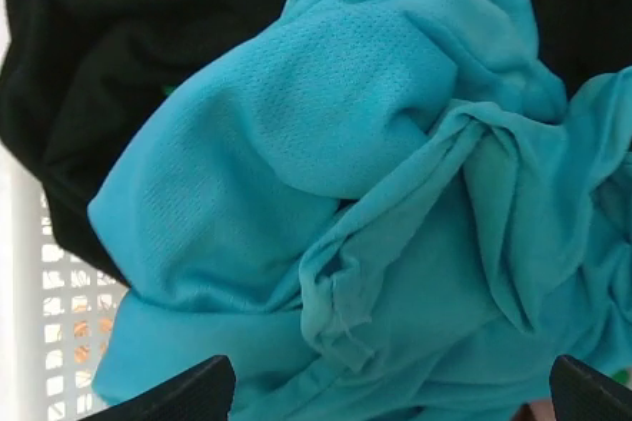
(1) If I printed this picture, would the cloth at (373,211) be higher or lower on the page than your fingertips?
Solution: higher
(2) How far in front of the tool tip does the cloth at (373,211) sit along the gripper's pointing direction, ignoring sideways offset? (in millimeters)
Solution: 31 mm
